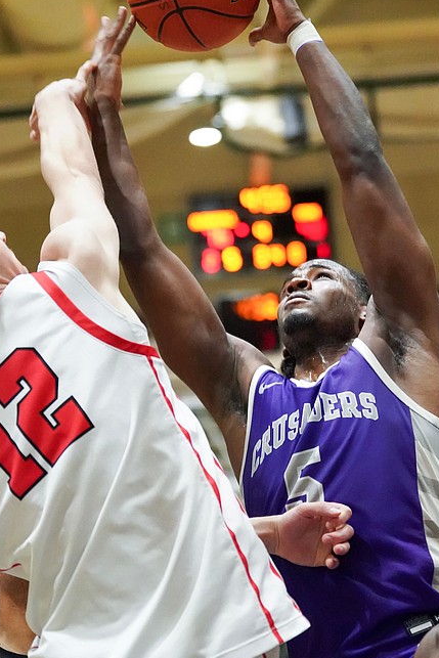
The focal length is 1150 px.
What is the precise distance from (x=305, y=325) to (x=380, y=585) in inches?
41.8

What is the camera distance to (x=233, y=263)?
45.7 ft

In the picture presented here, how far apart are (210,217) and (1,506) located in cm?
1185

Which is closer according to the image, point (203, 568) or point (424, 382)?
point (203, 568)

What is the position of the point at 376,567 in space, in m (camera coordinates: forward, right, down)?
(3.48, 0.47, 0.72)

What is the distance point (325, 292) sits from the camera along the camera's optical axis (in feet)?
13.8

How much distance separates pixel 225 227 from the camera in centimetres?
1439

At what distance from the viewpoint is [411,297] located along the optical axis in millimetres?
3800

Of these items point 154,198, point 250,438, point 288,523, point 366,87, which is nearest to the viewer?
point 288,523

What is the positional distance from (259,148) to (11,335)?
36.1 ft

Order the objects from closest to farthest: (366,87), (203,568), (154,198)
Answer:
1. (203,568)
2. (366,87)
3. (154,198)

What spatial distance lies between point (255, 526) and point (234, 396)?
90 cm

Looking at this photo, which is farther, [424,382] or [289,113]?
[289,113]

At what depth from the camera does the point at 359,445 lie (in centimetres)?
363

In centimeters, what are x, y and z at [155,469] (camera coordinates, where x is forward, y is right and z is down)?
(277, -15, 34)

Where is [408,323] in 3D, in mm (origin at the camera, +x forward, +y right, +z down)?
(3820, 628, -17)

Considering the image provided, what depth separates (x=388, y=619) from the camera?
342cm

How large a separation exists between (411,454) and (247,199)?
10924 millimetres

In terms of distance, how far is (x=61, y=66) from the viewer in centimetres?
1366

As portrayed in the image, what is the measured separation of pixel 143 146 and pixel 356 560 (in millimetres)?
15337

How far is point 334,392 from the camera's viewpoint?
148 inches

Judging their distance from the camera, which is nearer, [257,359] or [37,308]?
[37,308]

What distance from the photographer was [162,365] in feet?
9.80
